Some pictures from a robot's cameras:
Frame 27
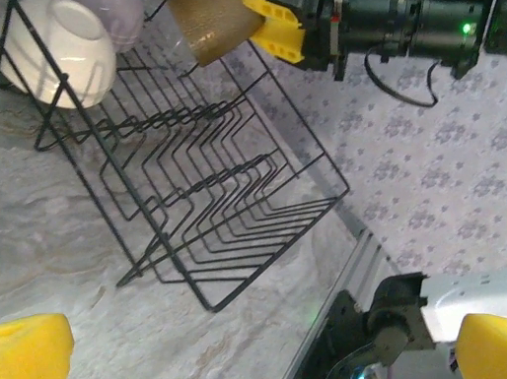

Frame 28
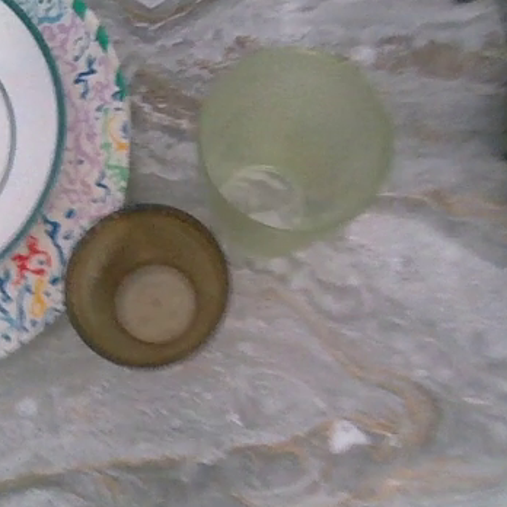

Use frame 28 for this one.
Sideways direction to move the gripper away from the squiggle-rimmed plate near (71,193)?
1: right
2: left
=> 1
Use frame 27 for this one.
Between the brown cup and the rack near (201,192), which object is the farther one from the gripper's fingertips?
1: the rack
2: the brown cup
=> 1
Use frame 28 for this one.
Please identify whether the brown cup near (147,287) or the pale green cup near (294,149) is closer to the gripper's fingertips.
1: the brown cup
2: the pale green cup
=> 2
